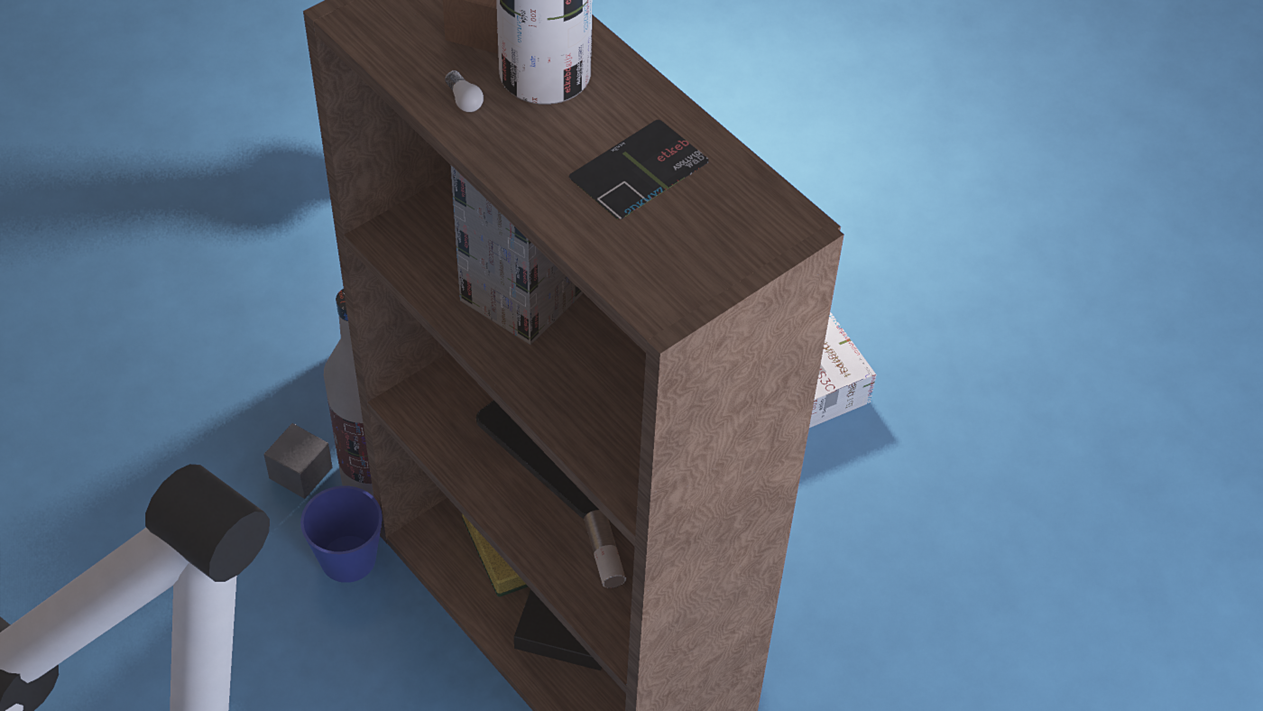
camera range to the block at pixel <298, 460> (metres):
2.0
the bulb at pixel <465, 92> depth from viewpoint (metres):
1.3
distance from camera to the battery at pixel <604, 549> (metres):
1.6
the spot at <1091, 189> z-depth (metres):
2.3
